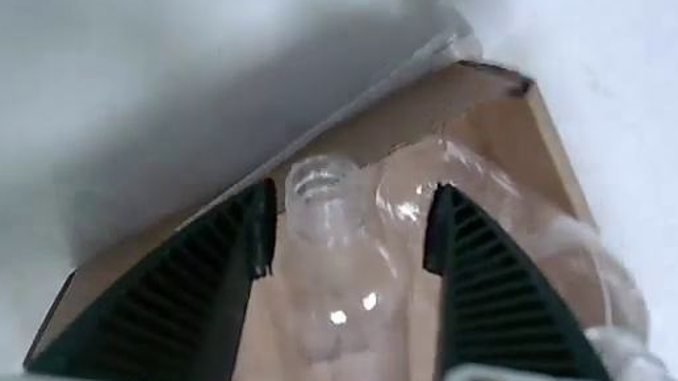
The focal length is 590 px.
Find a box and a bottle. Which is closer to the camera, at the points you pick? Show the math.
Box: pixel (506, 125), depth ~ 18.8 cm
Bottle: pixel (339, 312), depth ~ 22.0 cm
Comparison: 18.8 < 22.0
Answer: box
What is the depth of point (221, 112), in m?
0.208
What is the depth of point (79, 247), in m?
0.210
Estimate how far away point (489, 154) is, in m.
0.213
